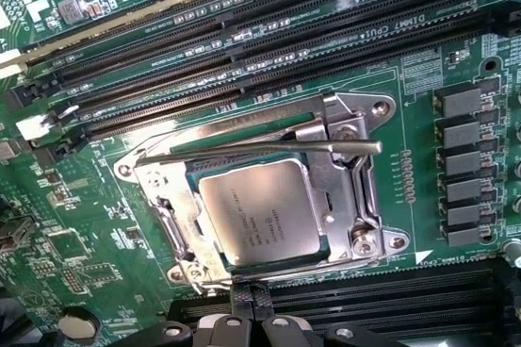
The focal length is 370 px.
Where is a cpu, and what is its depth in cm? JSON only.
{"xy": [262, 211], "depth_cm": 13.7}
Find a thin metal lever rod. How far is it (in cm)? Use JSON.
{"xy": [295, 149], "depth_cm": 12.4}
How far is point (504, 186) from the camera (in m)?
0.13
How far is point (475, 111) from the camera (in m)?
0.12
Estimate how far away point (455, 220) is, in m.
0.13
